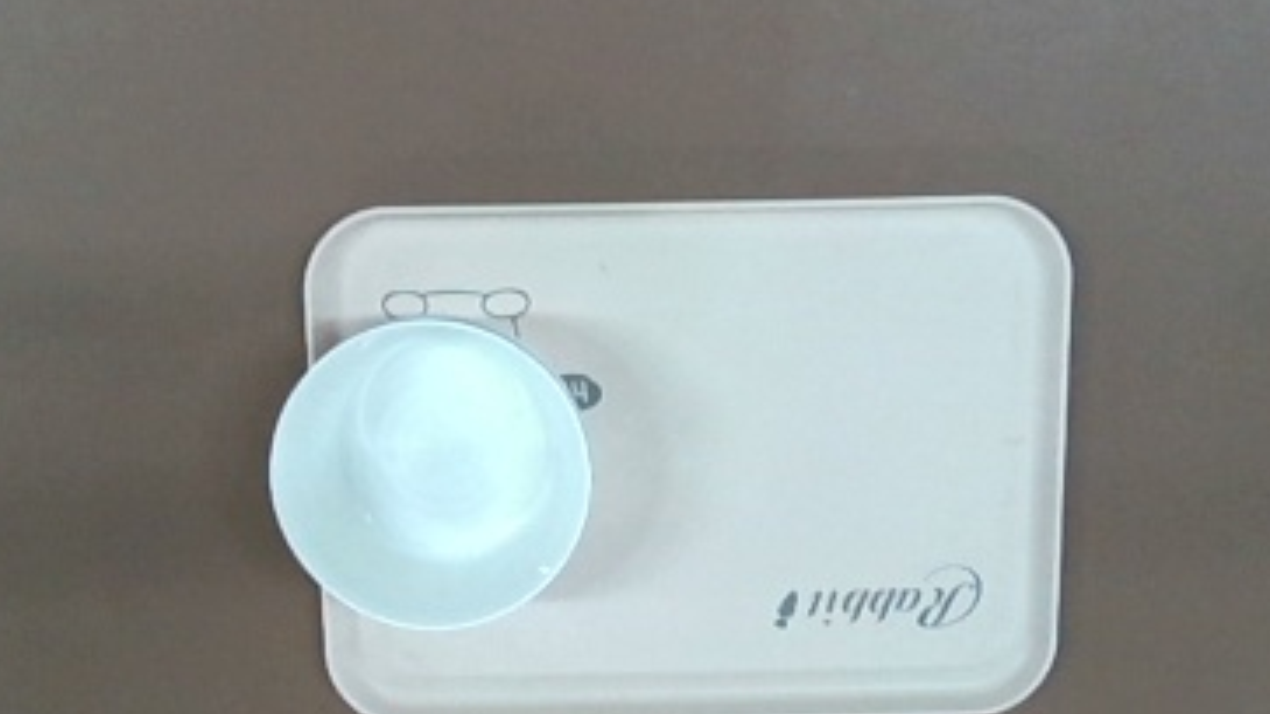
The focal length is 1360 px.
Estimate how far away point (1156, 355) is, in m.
0.554
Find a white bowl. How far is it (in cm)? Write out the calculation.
Pixel: (432, 453)
Endpoints: (271, 474), (589, 474)
Size in pixels = 589 − 271 = 318 px
Physical size ≈ 11.9 cm
Depth = focal length × physical size ÷ size in pixels = 1360 × 11.9 ÷ 318 = 50.9 cm
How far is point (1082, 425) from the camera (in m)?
0.559
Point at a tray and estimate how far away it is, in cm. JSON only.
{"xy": [820, 383], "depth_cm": 55.5}
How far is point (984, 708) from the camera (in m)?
0.577
